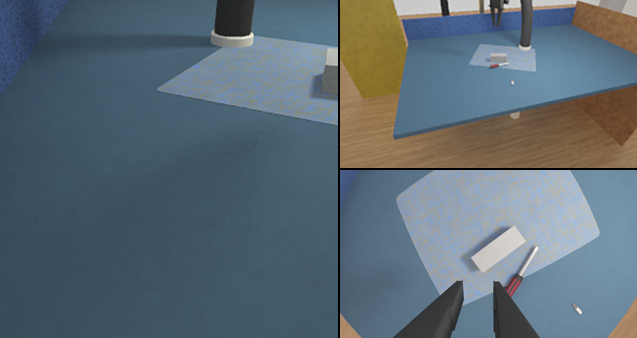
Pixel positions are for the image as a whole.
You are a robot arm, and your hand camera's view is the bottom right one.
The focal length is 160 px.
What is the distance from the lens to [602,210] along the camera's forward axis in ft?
1.060

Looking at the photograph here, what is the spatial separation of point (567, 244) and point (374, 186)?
1.836 feet

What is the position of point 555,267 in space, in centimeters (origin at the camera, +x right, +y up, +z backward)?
(15.7, -3.1, -34.8)

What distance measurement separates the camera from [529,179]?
33.1cm

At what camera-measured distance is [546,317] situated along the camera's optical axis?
36.3 cm

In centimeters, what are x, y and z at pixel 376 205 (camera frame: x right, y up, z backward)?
(-32.5, 14.4, -36.8)

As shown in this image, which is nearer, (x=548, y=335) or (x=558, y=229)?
(x=558, y=229)

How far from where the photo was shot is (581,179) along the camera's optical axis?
1.050 ft

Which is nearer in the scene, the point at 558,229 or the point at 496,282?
the point at 496,282

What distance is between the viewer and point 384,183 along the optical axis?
14.14 inches

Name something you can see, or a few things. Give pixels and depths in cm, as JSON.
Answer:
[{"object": "block", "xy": [498, 249], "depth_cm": 30.8}, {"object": "screwdriver", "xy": [519, 276], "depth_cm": 33.6}, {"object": "plug", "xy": [577, 309], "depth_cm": 34.6}]

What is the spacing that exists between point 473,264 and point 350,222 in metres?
0.450

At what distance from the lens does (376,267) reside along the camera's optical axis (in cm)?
38.7

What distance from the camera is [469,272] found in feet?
1.196

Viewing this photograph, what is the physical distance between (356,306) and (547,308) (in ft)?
2.084

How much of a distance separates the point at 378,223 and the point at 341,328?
7.718ft

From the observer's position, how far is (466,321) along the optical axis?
0.380 m
